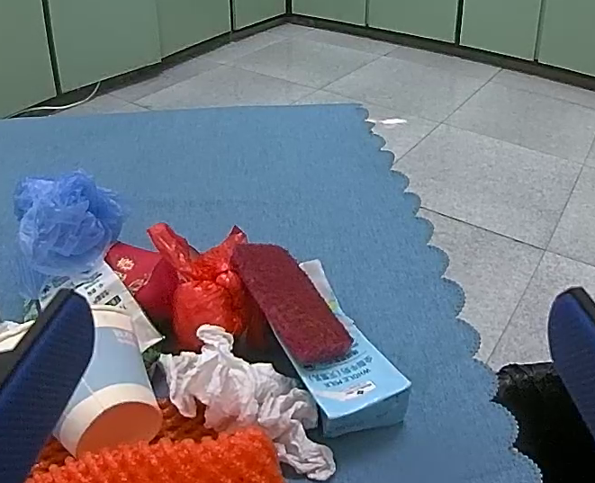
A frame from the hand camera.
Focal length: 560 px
Could you estimate how far the surface at (62,365) is from the camera, in millimetres? -> Maybe 99 mm.
Could you estimate how far the surface at (553,389) is from the camera, in millimetres? -> Maybe 535 mm.
Could you estimate how far the surface at (508,192) is from the camera, in millimetres? -> Maybe 1338 mm.
Could you estimate how far the surface at (349,53) is from the camera, in millimetres? -> Maybe 2229 mm.
Could you estimate how far the surface at (520,262) is from the camera, in millimetres? -> Maybe 1121 mm.
Could you estimate how far the surface at (296,156) is from the camera, in millimetres? -> Maybe 508 mm.
So is the surface at (202,292) further from the camera than 200 mm, would you say? Return a boolean. -> True
I want to know how far the surface at (520,262) is from the surface at (62,365). (Unit: millimetres) -> Around 1147 mm, point to point.
